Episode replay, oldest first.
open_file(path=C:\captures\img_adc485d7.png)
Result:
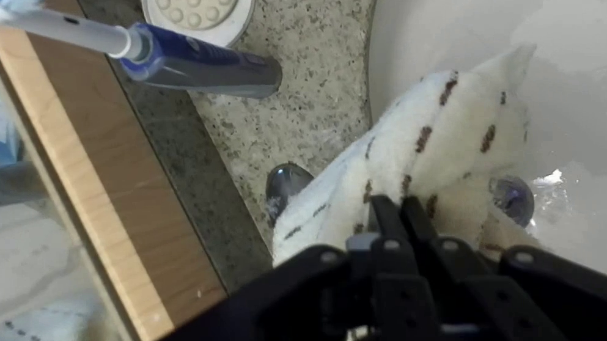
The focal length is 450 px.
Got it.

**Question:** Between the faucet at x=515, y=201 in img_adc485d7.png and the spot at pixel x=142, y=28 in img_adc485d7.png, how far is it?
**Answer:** 20.7 centimetres

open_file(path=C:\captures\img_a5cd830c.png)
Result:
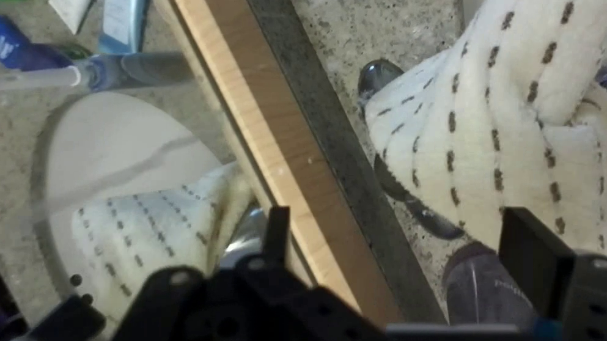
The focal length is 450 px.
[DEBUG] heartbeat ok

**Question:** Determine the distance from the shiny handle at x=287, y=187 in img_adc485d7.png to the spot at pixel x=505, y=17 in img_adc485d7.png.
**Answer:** 20.3 centimetres

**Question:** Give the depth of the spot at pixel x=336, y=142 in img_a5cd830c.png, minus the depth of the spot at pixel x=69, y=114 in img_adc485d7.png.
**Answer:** 11.9 centimetres

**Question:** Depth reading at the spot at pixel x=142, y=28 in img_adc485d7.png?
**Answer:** 19.3 centimetres

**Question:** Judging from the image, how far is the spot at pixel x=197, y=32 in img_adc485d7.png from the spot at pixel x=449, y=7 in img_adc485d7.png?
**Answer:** 19.1 centimetres

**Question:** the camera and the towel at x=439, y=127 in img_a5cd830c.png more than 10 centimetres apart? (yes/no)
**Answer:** yes

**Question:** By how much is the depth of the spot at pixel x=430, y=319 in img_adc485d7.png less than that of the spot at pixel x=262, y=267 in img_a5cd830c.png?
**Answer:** 2.8 centimetres

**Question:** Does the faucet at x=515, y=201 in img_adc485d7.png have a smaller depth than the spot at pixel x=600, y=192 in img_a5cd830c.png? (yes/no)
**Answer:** no

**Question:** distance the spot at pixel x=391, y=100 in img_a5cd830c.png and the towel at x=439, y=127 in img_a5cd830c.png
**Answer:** 5.9 centimetres

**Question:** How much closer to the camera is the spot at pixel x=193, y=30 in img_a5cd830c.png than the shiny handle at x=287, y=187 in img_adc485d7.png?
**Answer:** 7.4 centimetres

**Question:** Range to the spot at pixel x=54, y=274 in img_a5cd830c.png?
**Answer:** 62.8 centimetres

